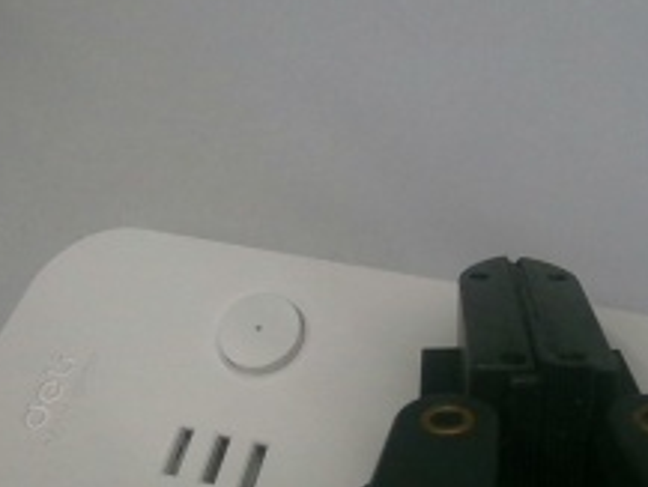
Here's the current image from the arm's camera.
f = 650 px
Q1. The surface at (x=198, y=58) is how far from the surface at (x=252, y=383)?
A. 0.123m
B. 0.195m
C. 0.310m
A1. A.

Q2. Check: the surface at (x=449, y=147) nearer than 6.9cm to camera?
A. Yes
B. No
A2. B.

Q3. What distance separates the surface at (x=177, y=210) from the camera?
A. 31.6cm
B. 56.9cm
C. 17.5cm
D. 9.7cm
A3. C.

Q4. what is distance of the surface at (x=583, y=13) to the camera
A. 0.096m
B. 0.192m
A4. B.

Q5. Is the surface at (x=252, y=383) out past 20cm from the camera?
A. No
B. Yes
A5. A.

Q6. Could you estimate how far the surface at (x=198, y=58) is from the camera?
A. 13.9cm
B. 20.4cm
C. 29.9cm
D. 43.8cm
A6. B.

